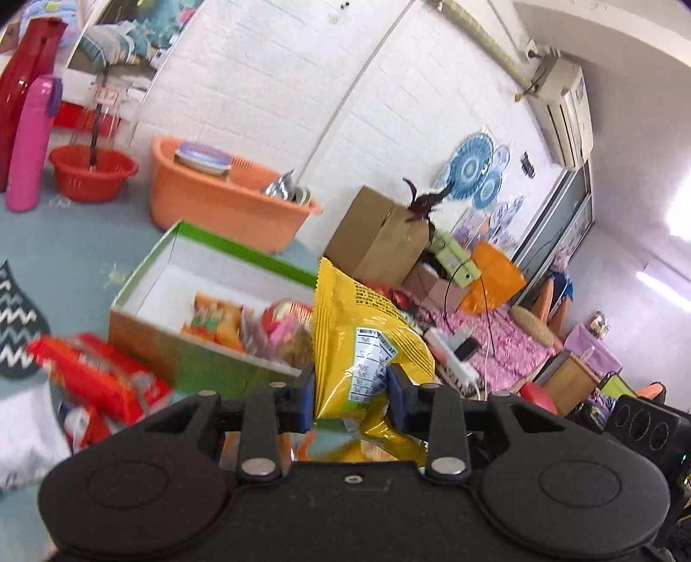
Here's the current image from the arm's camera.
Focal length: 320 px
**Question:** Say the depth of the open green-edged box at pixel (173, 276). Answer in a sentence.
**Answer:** I'd say 0.370 metres.

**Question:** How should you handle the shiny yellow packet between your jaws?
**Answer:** Hold it gently so that you don't burst it or crush what's inside.

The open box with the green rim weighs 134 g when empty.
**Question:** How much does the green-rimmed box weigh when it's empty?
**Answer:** It weighs 134 g when empty.

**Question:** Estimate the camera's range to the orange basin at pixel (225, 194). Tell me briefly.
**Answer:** Roughly 0.436 metres from the viewpoint.

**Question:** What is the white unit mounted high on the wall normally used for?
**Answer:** It is normally used for cooling the air in a room.

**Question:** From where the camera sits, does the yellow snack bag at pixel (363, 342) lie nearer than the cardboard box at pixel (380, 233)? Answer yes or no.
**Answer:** yes

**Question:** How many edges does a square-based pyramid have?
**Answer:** A square-based pyramid has eight edges.

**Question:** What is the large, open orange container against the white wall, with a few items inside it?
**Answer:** Basin

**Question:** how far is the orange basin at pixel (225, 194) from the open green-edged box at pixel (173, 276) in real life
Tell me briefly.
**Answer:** ~0.148 metres

